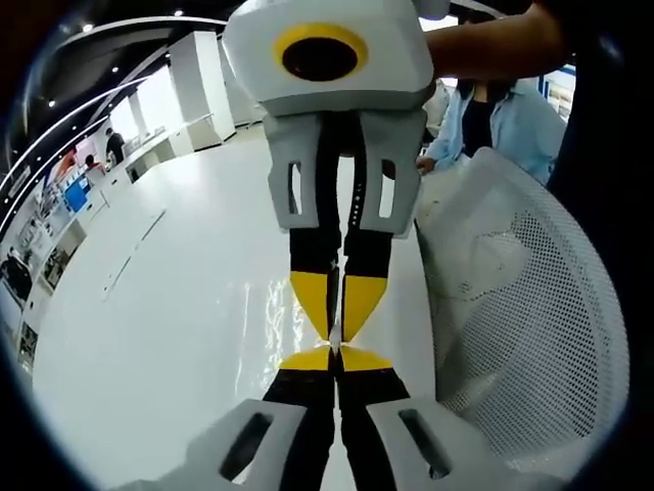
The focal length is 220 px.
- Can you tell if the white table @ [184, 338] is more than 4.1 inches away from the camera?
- yes
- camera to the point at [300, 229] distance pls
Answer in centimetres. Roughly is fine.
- Roughly 12 centimetres from the viewpoint.
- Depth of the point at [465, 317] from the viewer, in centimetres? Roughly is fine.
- The point at [465, 317] sits about 20 centimetres away.
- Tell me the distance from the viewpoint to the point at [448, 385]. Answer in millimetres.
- Around 164 millimetres.
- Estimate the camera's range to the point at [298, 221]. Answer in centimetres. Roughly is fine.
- The depth is 12 centimetres.
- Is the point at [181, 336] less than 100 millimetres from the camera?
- no
